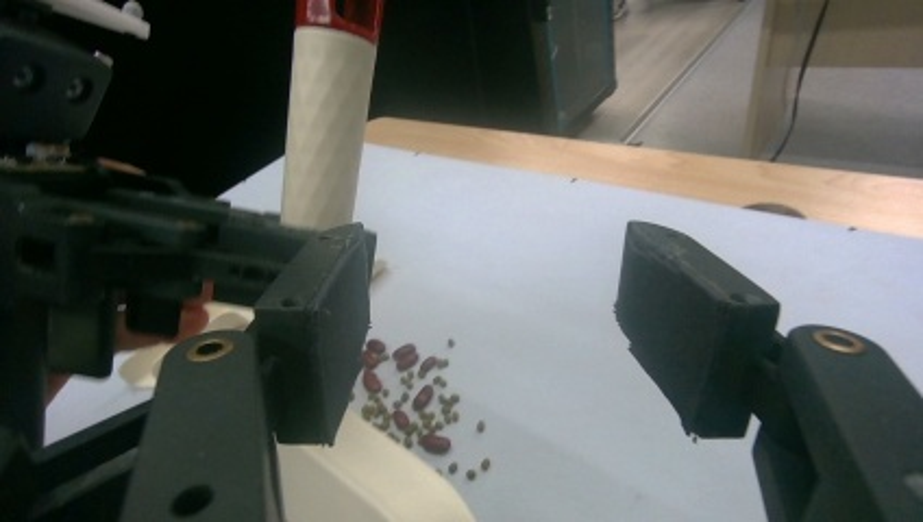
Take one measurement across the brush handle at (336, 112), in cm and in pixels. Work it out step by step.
Actual span: about 2.2 cm
Opposite edges: (289, 108), (367, 116)
Span in the image = sqrt((367 - 289)^2 + (116 - 108)^2) = 78 px
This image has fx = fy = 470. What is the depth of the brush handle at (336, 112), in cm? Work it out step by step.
Depth = focal length * actual span / span in the image = 470 * 2.2 / 78 = 13.3 cm
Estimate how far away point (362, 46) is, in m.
0.131
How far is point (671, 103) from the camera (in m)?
1.902
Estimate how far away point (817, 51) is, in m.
1.135
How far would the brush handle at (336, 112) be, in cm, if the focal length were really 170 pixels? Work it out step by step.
Depth = focal length * actual span / span in the image = 170 * 2.2 / 78 = 4.8 cm
